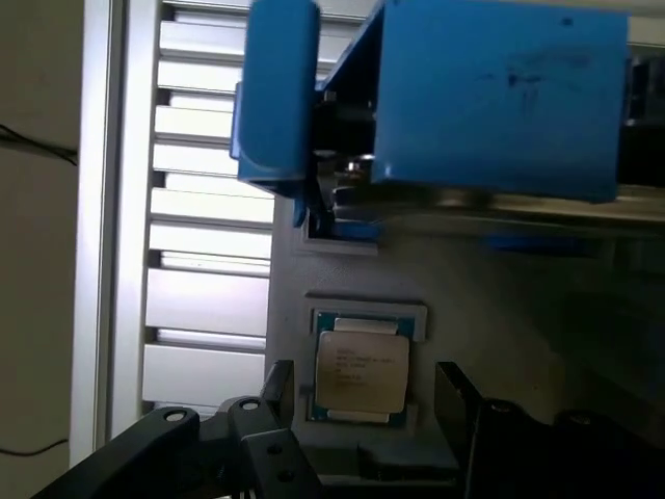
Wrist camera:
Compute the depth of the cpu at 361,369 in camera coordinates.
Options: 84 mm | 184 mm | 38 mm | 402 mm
184 mm
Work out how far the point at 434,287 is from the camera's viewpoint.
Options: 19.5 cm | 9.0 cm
19.5 cm
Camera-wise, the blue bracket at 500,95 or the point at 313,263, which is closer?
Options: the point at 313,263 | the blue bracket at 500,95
the blue bracket at 500,95
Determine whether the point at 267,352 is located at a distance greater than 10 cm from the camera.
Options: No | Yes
Yes
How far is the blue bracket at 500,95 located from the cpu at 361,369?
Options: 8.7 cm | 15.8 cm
15.8 cm
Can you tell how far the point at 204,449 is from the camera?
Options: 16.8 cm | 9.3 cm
9.3 cm
